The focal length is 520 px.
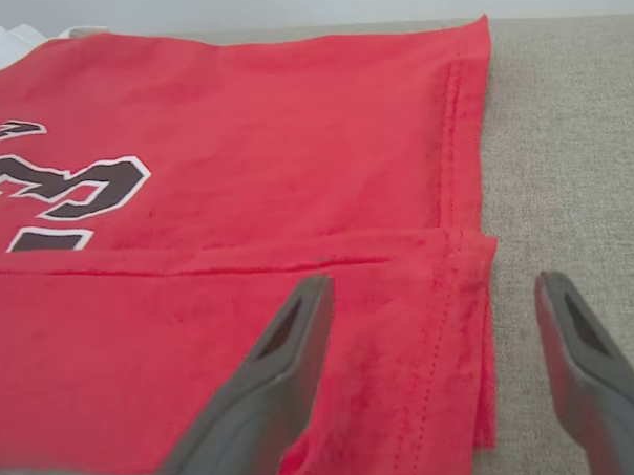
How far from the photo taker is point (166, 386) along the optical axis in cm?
15.9

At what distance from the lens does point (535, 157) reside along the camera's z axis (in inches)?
7.97

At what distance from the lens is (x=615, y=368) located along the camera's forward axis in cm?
7.3

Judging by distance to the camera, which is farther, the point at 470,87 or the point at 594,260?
the point at 470,87

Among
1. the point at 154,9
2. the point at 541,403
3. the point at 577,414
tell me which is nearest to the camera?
the point at 577,414

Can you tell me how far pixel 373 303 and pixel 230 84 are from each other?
7.08 inches

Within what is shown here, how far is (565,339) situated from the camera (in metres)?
0.08

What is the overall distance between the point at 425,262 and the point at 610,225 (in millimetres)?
71

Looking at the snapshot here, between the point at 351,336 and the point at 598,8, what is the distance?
1.491ft

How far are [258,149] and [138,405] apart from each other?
0.409ft

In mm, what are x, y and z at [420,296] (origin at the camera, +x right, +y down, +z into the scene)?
(31, 18, 154)

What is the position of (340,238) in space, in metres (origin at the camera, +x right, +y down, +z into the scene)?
(0.009, 0.000, 0.182)

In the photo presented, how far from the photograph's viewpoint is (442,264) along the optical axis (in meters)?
0.16

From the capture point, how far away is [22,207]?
23.7 cm

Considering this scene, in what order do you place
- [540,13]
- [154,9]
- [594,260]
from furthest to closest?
[154,9] → [540,13] → [594,260]

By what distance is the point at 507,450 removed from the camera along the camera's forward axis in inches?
4.91

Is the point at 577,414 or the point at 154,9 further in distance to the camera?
the point at 154,9

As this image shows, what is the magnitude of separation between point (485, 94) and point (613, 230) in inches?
4.38

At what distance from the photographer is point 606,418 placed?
6.6 cm

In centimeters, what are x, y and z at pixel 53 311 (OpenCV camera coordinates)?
(-8.1, 2.4, 18.4)

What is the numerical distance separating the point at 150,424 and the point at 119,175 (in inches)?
4.89

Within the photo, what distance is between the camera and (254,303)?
168 millimetres
